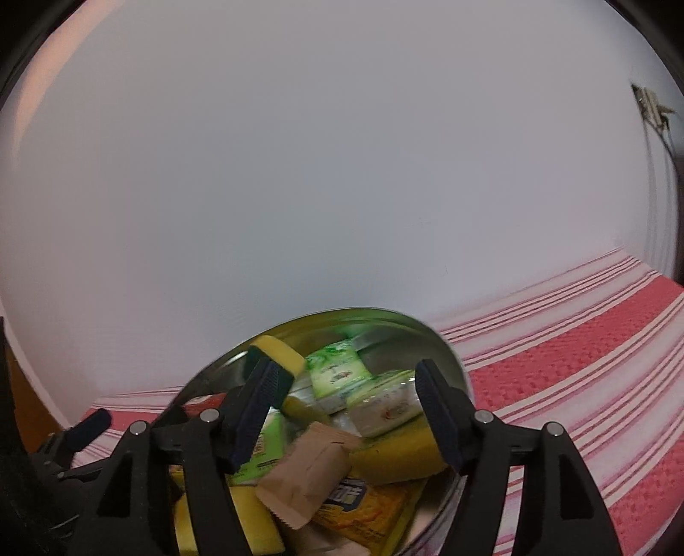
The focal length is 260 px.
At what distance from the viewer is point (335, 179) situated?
212mm

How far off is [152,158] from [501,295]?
0.382 metres

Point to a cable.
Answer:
(670, 152)

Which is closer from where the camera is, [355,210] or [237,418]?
[237,418]

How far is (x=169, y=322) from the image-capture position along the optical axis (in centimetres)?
27.1

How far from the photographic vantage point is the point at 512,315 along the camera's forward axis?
19.3cm

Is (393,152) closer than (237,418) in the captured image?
No

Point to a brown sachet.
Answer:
(308, 471)

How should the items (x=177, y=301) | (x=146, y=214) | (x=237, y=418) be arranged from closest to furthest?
1. (x=237, y=418)
2. (x=146, y=214)
3. (x=177, y=301)

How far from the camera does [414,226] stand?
0.751 ft

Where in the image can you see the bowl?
[445,355]

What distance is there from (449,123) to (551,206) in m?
0.151

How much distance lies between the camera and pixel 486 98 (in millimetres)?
170

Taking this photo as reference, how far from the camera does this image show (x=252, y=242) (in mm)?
235

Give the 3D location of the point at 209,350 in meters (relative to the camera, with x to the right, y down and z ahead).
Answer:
(-0.158, 0.065, 0.284)

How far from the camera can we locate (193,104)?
0.564 feet

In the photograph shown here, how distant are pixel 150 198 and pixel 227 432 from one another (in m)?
0.263

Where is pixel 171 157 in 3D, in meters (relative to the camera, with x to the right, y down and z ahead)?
(-0.168, -0.137, 0.195)

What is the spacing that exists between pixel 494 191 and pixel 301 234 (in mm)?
192

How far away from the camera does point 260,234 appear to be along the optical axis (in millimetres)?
232
